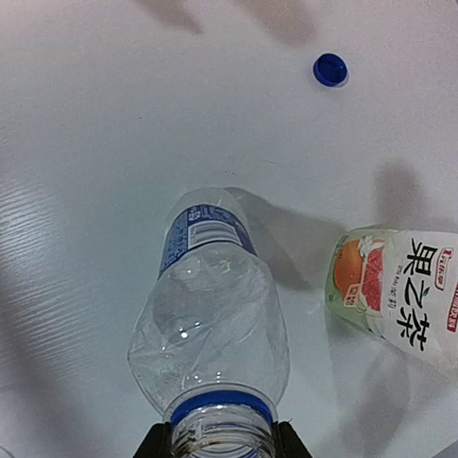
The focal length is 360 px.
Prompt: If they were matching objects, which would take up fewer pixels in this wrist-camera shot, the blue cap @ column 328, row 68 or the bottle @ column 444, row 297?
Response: the blue cap

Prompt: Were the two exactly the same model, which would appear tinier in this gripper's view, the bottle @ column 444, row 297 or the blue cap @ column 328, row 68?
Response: the blue cap

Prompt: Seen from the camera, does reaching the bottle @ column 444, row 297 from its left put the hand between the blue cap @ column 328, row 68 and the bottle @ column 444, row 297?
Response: yes

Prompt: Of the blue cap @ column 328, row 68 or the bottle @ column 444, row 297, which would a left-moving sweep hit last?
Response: the blue cap

